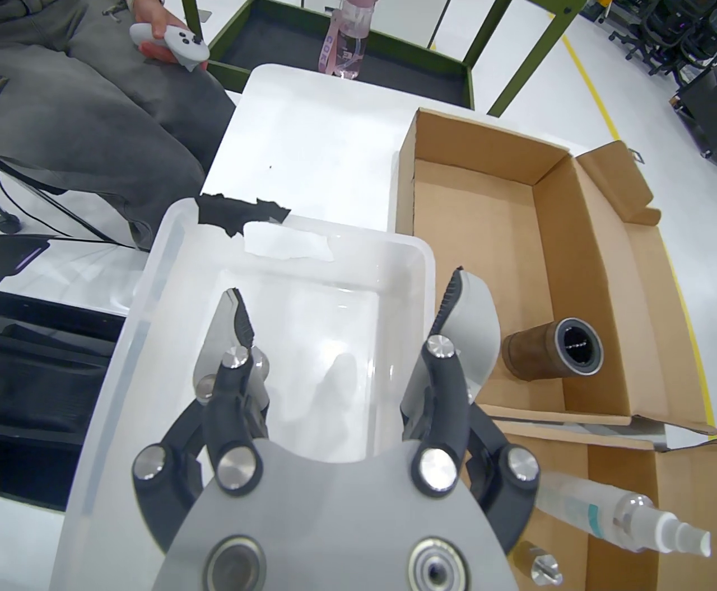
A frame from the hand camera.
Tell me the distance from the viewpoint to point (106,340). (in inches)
I'd say 21.9 inches.

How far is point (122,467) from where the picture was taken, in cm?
20.4 centimeters.

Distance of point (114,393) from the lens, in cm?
Maybe 14.2 centimeters.

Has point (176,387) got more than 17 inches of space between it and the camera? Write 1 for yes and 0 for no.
0

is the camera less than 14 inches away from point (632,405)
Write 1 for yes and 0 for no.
1

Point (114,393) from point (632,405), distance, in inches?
15.6 inches or so.

